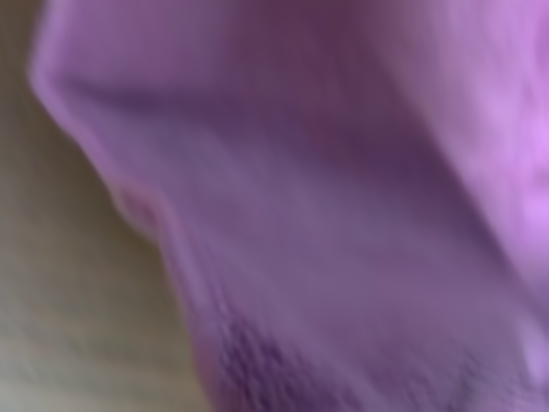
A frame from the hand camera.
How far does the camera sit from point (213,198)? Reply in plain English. The estimated depth of point (213,198) from the camera is 6.4 inches.
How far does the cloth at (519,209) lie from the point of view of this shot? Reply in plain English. The camera is separated from the cloth at (519,209) by 8.2 inches.
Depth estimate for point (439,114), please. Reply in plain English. The depth at point (439,114) is 7.8 inches.
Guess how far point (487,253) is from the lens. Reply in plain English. Relative to the camera, point (487,253) sits at a depth of 8.0 inches.
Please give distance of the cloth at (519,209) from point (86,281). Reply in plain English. As the crow flies, the cloth at (519,209) to point (86,281) is 5.5 inches.
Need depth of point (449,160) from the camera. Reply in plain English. The range from the camera to point (449,160) is 7.9 inches.
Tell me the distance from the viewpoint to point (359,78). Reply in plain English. From where the picture was taken, point (359,78) is about 7.5 inches away.
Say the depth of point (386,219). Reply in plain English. Looking through the camera, point (386,219) is about 7.2 inches away.
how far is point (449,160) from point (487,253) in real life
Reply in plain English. Straight-line distance, point (487,253) to point (449,160): 1.4 inches.
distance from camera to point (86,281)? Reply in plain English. The depth of point (86,281) is 6.9 inches.
